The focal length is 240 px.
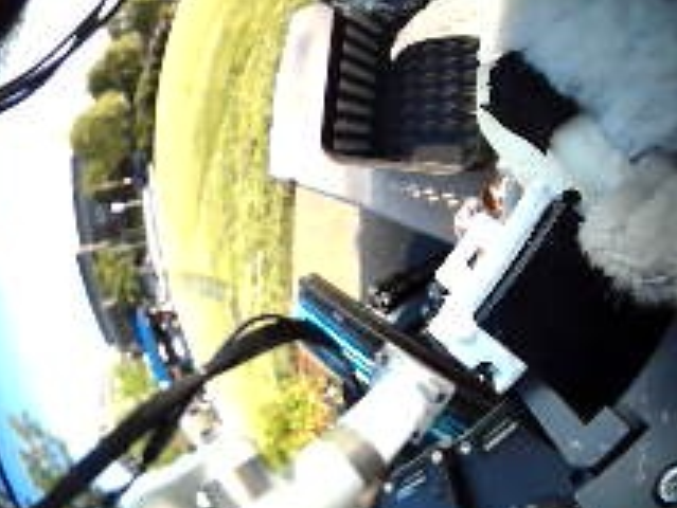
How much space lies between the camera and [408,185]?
492 millimetres

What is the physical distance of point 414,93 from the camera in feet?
1.369

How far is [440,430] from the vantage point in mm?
325

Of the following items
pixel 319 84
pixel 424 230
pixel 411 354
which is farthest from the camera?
pixel 319 84

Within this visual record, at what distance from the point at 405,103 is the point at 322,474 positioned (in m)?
0.635

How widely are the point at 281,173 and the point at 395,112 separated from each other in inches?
18.67

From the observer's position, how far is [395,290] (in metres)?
0.433

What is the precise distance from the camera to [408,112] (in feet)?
1.439

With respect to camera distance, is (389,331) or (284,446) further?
(284,446)

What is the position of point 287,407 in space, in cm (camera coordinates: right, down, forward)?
(-47.9, 132.5, 187.0)

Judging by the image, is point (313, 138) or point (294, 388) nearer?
point (313, 138)

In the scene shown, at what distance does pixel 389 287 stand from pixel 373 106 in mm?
392

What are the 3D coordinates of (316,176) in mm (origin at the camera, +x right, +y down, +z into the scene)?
(-67, -225, 693)

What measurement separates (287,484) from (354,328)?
0.271 meters

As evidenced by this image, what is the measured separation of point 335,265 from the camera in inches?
61.37

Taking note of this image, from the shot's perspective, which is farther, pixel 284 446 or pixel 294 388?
pixel 294 388

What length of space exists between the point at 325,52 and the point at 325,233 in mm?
1085

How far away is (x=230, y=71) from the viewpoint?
2189 millimetres

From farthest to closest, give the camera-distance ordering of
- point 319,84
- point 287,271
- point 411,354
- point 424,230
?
1. point 287,271
2. point 319,84
3. point 424,230
4. point 411,354

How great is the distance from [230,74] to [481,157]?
2.995 meters

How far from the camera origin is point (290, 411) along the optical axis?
1839 millimetres

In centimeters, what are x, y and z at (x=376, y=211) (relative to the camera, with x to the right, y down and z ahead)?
(8.9, -10.4, 57.2)

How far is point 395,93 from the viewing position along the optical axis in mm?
446
